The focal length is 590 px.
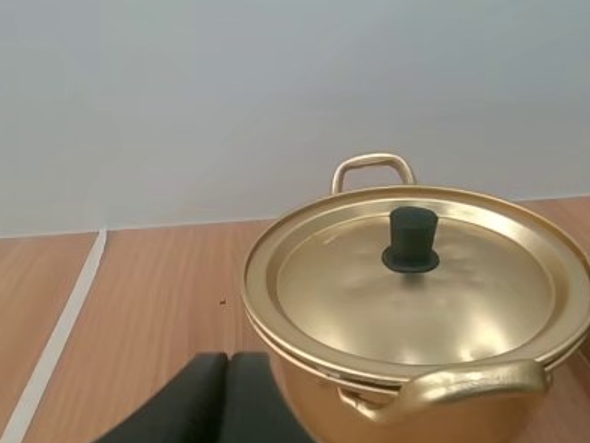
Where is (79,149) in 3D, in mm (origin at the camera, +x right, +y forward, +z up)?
(-171, 470, 56)

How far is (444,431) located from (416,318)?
49 mm

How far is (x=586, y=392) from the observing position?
0.31 meters

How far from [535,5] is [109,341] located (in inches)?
15.06

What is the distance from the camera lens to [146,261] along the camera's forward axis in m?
0.46

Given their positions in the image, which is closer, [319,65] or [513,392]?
[513,392]

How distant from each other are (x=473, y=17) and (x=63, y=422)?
38.5cm

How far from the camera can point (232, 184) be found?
1.614ft

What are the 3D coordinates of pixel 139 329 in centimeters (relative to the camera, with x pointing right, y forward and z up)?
(-10.2, 38.1, -7.1)

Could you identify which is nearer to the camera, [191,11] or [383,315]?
[383,315]

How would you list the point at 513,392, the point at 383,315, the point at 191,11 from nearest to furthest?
the point at 513,392 → the point at 383,315 → the point at 191,11

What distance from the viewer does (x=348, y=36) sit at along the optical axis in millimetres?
438

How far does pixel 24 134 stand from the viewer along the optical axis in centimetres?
46.1

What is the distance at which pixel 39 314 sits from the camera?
0.40 m

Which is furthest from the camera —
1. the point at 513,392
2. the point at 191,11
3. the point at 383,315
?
the point at 191,11

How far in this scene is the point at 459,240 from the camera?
30.9 centimetres

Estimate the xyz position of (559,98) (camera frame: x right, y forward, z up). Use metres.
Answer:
(0.211, 0.468, 0.098)

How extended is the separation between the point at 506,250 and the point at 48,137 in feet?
1.16

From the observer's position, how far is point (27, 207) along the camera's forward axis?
0.49m

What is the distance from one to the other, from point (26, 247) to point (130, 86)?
0.16m

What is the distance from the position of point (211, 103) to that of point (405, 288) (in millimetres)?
251

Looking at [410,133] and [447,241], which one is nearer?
[447,241]

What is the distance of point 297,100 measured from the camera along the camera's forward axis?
0.46 meters
